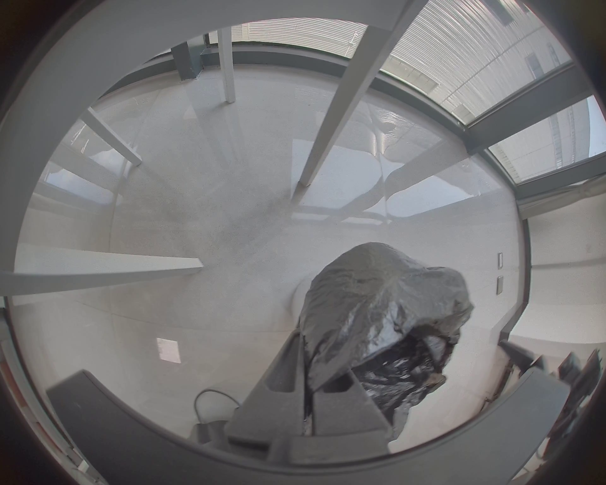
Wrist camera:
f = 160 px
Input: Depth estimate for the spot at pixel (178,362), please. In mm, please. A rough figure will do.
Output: 288 millimetres
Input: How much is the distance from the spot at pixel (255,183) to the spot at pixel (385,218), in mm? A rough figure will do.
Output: 368 millimetres
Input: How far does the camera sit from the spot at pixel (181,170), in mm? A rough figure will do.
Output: 336 millimetres
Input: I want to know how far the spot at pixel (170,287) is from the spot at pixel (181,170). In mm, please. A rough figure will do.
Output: 287 millimetres
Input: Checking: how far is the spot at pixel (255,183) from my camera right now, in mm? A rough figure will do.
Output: 374 millimetres
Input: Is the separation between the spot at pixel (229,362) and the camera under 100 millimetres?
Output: no
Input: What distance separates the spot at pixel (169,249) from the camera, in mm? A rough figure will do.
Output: 317 millimetres
